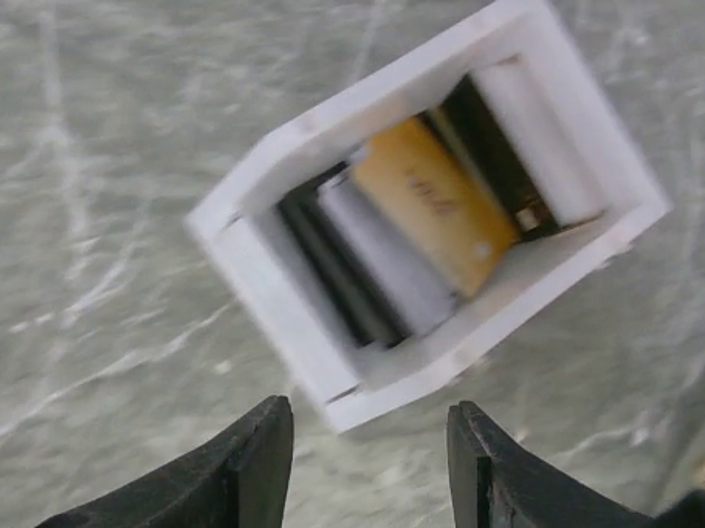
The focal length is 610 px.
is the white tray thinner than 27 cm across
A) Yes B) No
A

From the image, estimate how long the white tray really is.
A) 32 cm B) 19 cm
B

